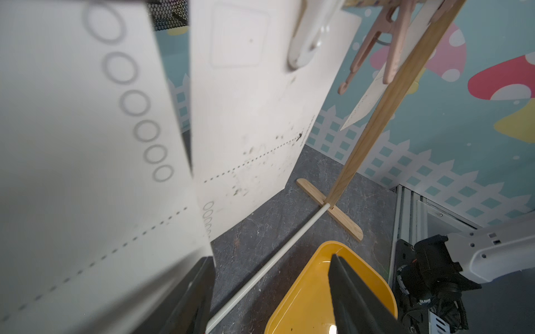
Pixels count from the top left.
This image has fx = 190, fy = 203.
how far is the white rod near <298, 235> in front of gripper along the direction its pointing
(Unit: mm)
roughly 256 mm

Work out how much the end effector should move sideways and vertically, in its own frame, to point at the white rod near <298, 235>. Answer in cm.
7 cm to the right, 26 cm down

